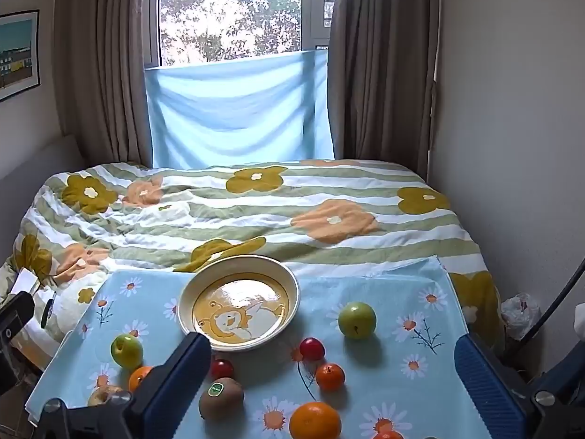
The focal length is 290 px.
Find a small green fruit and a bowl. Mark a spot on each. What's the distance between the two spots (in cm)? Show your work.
Small green fruit: at (358, 319), depth ≈ 38.9 cm
Bowl: at (241, 299), depth ≈ 46.0 cm
Offset across the image ≈ 18.8 cm
Depth offset = 46.0 - 38.9 = 7.1 cm
Straight-line distance = √(offset across the image² + depth offset²) = √(18.8² + 7.1²) = 20.1 cm
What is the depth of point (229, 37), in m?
1.204
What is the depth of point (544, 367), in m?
0.673
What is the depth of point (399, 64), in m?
1.227
